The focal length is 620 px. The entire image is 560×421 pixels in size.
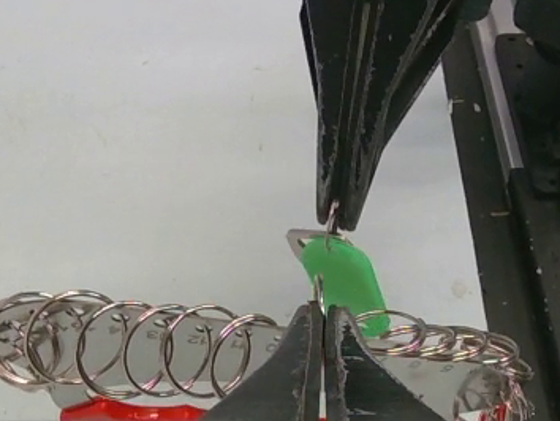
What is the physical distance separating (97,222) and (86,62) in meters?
0.207

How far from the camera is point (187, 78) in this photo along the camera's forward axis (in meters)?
0.595

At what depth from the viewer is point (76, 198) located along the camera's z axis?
50.9cm

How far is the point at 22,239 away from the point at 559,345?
0.396m

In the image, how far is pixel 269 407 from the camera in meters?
0.085

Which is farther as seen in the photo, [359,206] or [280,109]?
[280,109]

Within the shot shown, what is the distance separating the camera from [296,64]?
598 millimetres

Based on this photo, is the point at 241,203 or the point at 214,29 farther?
the point at 214,29

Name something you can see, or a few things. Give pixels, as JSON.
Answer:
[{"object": "green key", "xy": [350, 280]}]

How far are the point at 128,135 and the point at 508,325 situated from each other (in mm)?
350

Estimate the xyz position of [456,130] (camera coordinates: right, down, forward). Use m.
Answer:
(0.157, -0.071, 0.544)

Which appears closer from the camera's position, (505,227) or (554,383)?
(554,383)

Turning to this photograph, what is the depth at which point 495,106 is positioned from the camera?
21.15 inches

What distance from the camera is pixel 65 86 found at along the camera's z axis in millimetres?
602

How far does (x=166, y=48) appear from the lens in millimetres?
629

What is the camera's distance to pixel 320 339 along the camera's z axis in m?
0.121

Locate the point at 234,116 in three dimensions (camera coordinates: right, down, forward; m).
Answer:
(-0.039, -0.082, 0.556)

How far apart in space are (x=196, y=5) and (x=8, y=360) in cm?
57.5
